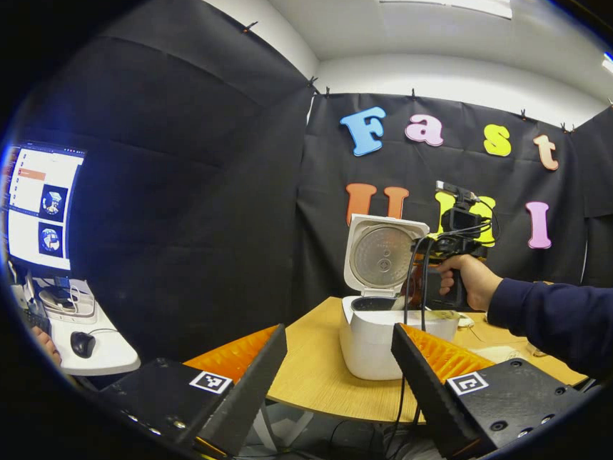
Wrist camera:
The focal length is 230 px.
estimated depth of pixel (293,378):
37.9 cm
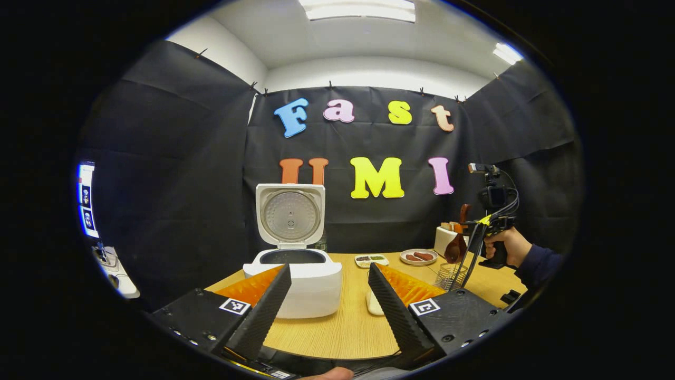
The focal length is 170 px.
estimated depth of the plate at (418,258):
68.0 cm
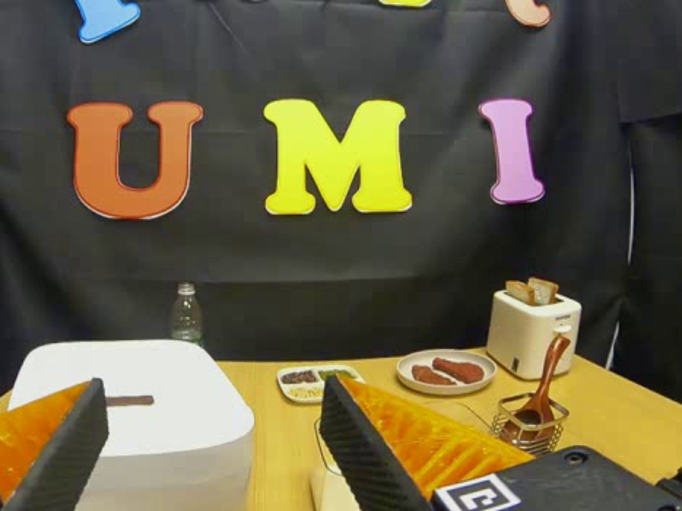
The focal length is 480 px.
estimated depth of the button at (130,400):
37.6 cm
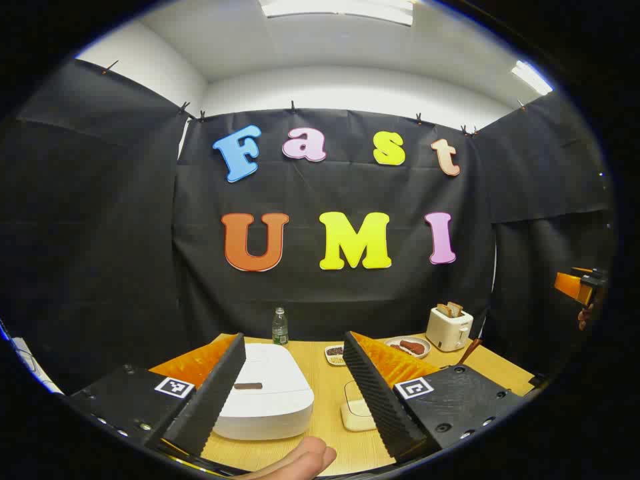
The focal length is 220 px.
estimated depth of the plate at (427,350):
61.8 cm
